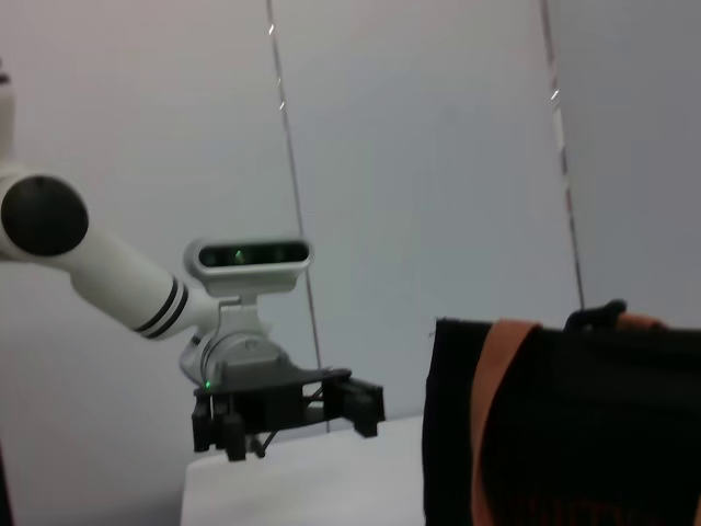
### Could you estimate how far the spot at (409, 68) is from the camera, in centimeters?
96.3

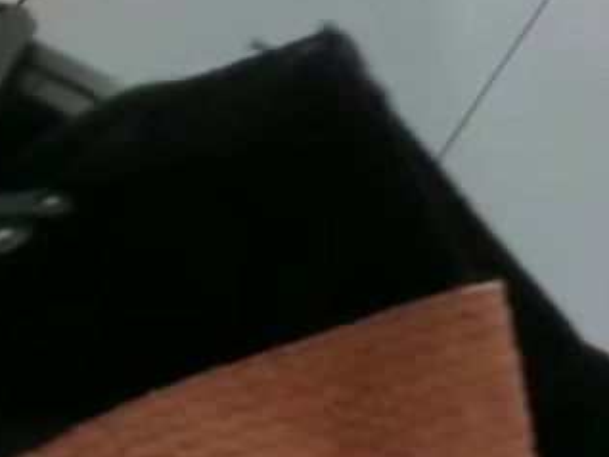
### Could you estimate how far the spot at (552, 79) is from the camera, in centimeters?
75.0

